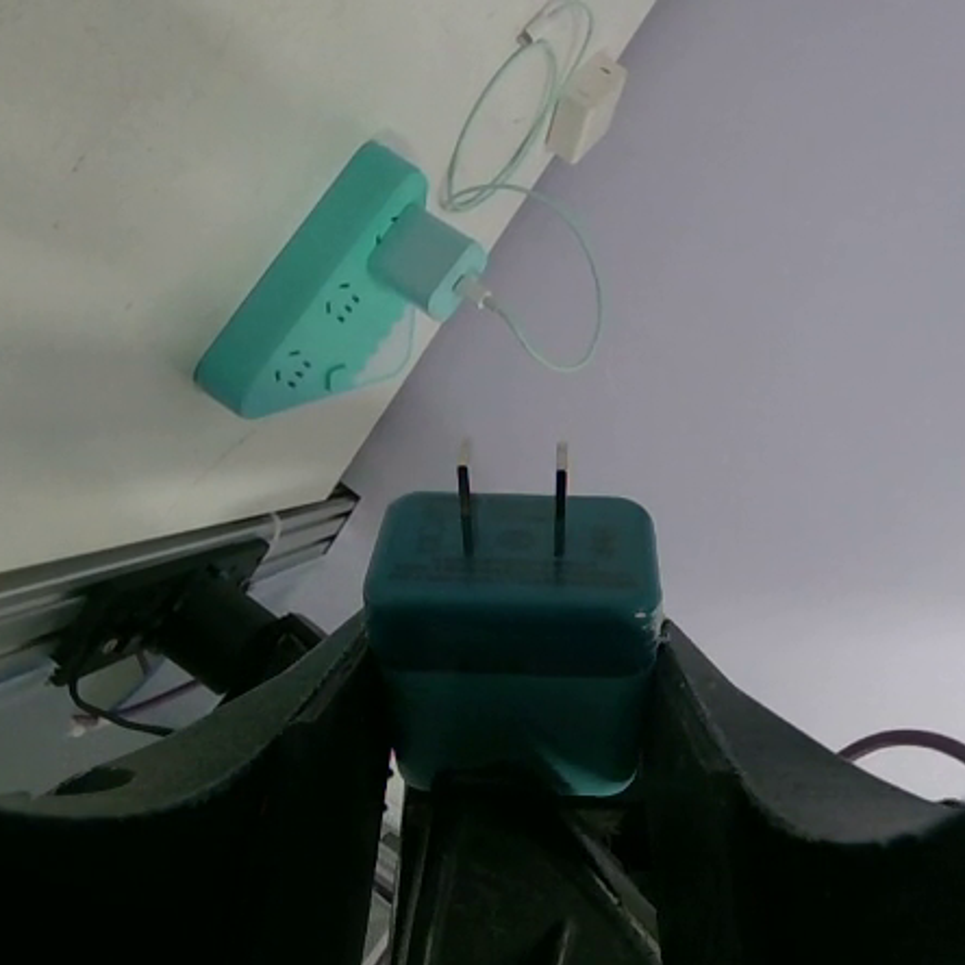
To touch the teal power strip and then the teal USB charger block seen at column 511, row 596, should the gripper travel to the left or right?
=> Right.
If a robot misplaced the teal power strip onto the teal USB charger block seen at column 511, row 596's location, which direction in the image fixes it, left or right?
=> Left.
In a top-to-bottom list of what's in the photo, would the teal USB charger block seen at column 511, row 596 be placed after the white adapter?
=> Yes.
